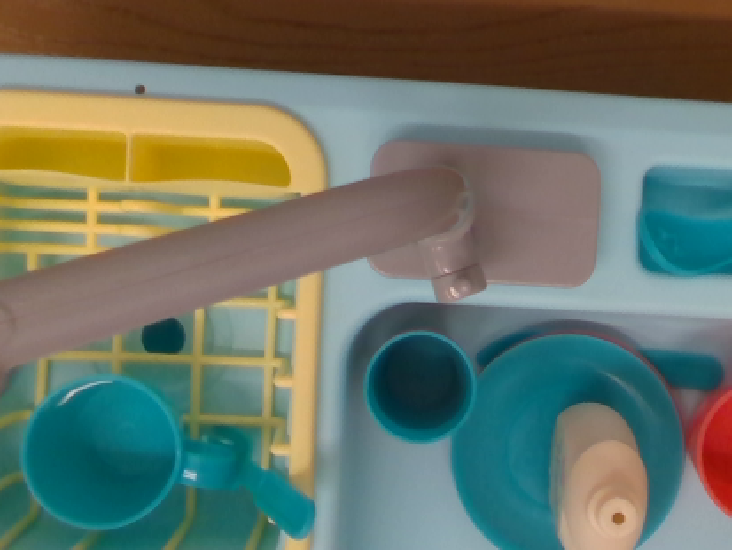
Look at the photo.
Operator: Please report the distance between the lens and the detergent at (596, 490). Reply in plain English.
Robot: I'd estimate 50.7 centimeters.
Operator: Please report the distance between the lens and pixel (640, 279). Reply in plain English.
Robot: I'd estimate 56.3 centimeters.
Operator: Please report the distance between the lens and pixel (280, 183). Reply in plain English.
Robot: I'd estimate 58.5 centimeters.
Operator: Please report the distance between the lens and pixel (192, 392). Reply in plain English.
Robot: I'd estimate 62.8 centimeters.
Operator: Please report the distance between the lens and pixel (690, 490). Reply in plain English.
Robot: I'd estimate 63.0 centimeters.
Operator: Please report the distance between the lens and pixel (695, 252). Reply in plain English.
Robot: I'd estimate 57.7 centimeters.
